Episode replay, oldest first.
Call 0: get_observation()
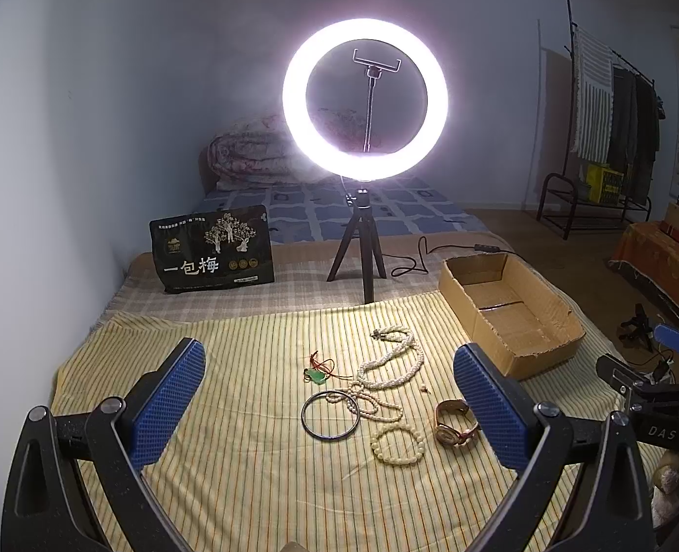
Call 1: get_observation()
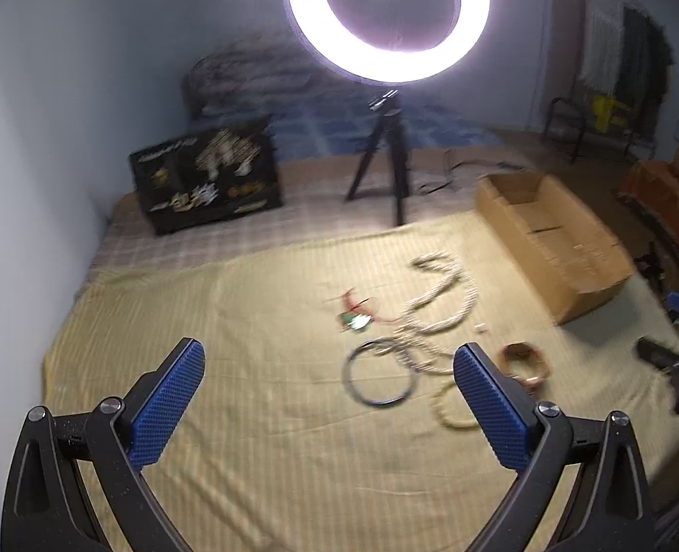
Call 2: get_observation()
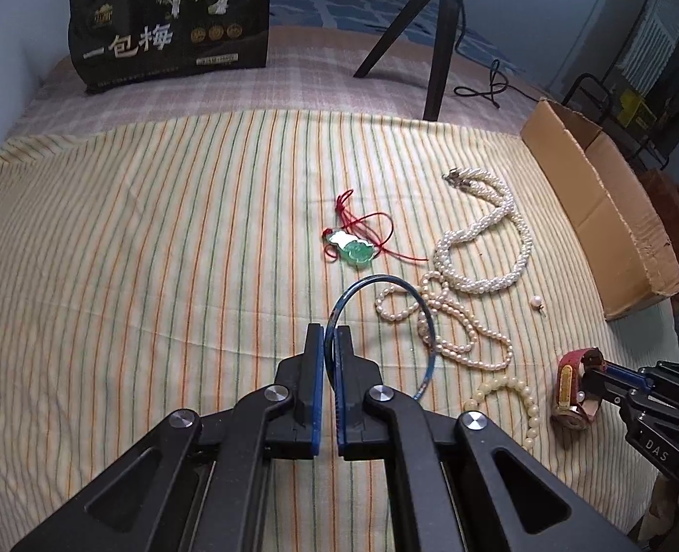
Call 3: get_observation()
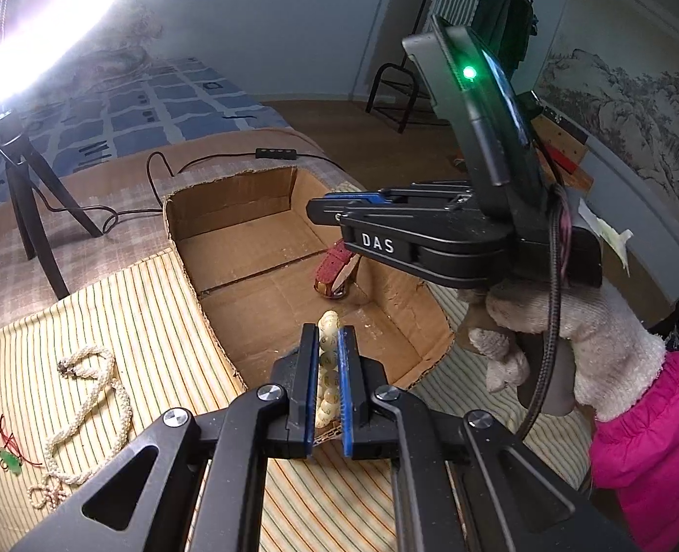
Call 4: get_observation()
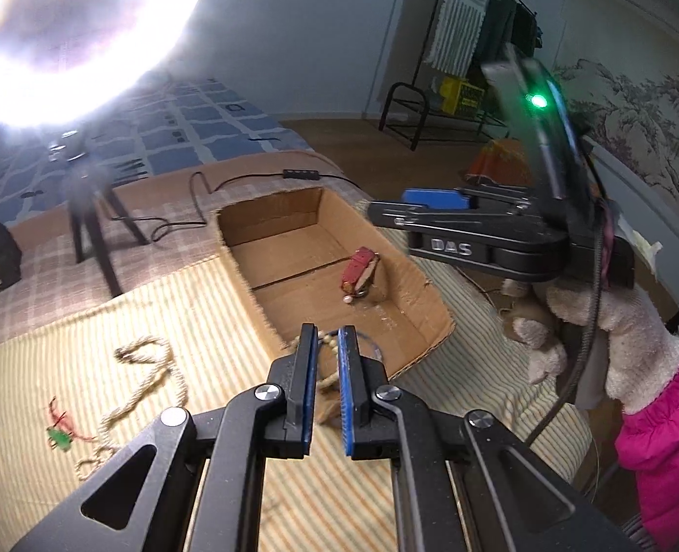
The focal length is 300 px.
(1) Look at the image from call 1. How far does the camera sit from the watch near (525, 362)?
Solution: around 284 mm
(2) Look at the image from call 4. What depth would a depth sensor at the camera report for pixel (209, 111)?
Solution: around 797 mm
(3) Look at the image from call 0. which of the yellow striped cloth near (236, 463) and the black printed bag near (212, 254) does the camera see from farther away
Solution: the black printed bag
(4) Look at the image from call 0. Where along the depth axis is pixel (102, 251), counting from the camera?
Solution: around 480 mm
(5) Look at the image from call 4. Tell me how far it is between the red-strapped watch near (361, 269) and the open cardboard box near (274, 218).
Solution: around 147 mm
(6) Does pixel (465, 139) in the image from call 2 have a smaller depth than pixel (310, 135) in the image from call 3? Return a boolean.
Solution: true
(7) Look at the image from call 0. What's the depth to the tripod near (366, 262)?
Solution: around 517 mm
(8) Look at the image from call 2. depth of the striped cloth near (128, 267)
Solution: around 148 mm
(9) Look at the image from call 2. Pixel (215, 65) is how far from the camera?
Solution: around 251 mm
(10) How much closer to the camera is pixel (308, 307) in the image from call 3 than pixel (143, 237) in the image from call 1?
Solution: 155 mm
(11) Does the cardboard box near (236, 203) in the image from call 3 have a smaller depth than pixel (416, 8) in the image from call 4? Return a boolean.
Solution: true
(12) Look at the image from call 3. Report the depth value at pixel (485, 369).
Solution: around 295 mm
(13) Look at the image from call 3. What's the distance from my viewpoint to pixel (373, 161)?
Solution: around 1307 mm
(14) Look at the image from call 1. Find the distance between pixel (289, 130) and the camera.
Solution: around 779 mm
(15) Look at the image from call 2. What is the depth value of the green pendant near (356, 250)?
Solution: around 183 mm
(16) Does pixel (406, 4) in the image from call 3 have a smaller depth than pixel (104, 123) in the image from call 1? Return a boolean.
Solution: false
